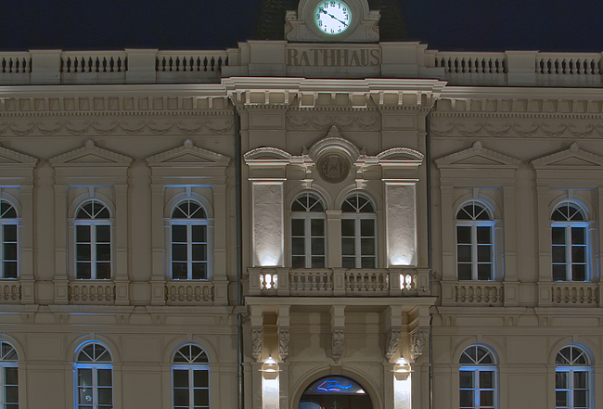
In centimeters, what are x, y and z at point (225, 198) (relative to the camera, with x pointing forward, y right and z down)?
(3428, -236, -20)

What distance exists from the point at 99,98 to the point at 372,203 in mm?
9185

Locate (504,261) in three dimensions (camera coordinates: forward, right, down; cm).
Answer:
(3436, 641, 179)

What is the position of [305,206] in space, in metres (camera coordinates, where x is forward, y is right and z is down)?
(34.24, 0.13, 0.06)

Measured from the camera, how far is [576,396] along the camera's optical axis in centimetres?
3443

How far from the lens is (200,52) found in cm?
3497

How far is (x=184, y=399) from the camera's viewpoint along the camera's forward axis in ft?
112

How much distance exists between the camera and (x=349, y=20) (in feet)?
113

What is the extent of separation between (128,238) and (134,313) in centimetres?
236

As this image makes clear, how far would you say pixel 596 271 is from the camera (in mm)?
34492

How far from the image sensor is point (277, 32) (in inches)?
1395

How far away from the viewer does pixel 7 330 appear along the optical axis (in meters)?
34.0

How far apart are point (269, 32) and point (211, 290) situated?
859cm

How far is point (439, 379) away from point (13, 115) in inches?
621

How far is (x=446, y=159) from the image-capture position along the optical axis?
3435cm

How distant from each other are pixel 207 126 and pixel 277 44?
11.1 ft

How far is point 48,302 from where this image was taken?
34060 millimetres

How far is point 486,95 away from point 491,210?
12.1 feet
